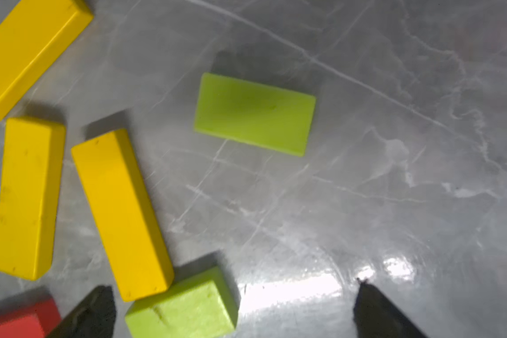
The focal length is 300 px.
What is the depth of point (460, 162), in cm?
16.0
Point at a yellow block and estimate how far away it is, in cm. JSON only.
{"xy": [50, 14], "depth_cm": 17.1}
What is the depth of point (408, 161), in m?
0.163
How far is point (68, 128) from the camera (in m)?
0.191
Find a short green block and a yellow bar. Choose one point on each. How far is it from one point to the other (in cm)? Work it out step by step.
Short green block: at (184, 317), depth ≈ 17.3 cm
Yellow bar: at (33, 155), depth ≈ 18.0 cm
Offset in the image plane ≈ 12.7 cm
Depth offset = 18.0 − 17.3 = 0.7 cm
Distance = √(offset in the image plane² + depth offset²) = √(12.7² + 0.7²) = 12.7 cm
